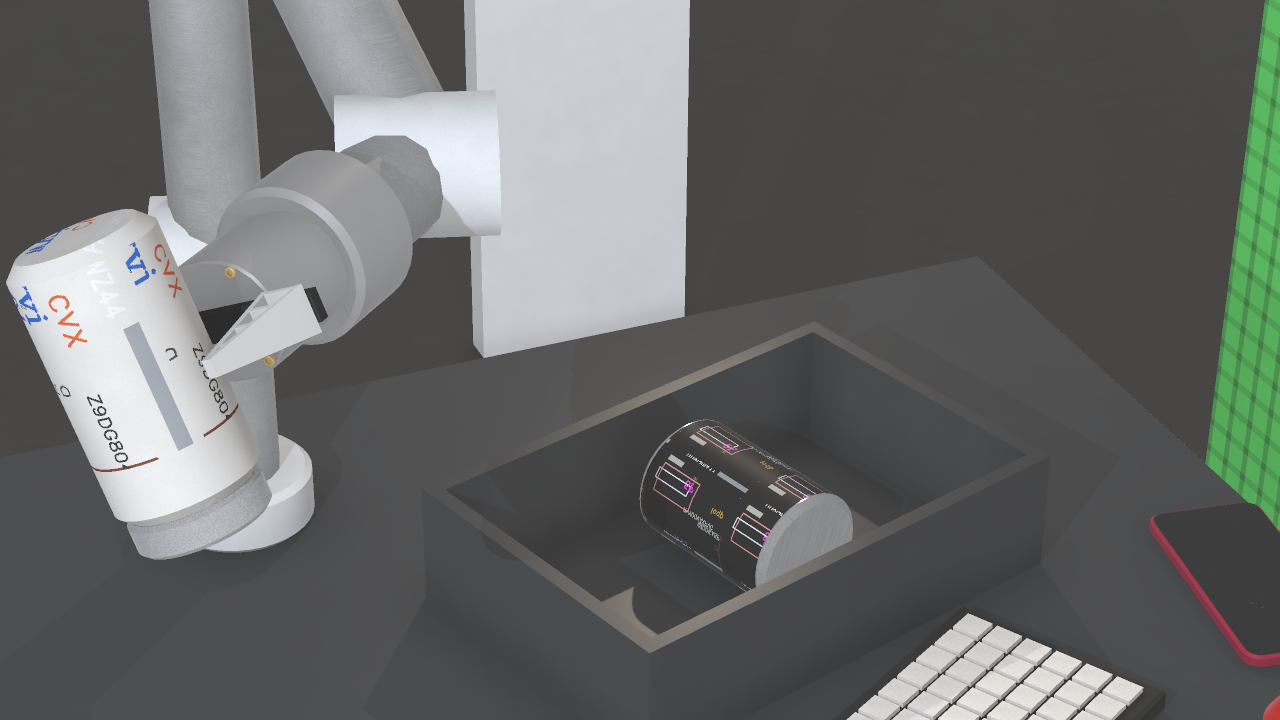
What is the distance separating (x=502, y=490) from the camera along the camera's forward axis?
1613mm

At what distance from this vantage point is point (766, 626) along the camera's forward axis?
150.7 cm

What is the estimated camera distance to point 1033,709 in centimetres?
151.0

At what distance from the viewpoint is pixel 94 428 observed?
1.099 metres

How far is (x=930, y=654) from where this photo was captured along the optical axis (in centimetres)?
154.9

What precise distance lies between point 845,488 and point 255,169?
41.5cm

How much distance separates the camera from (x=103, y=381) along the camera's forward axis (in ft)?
3.569

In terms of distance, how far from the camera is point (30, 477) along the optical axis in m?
1.728

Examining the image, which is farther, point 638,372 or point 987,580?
point 638,372

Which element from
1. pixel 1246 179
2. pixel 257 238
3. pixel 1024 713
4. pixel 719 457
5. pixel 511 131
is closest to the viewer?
pixel 257 238

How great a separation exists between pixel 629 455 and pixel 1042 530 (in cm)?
24.7

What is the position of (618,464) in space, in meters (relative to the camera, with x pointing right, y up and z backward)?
(-0.013, -0.062, -1.669)

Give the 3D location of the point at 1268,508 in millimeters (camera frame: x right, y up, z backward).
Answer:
(705, -166, -3157)

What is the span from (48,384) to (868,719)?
7.326 ft

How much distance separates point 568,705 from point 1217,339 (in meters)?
2.285

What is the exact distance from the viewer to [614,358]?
6.089 feet

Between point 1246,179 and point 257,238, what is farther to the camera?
point 1246,179
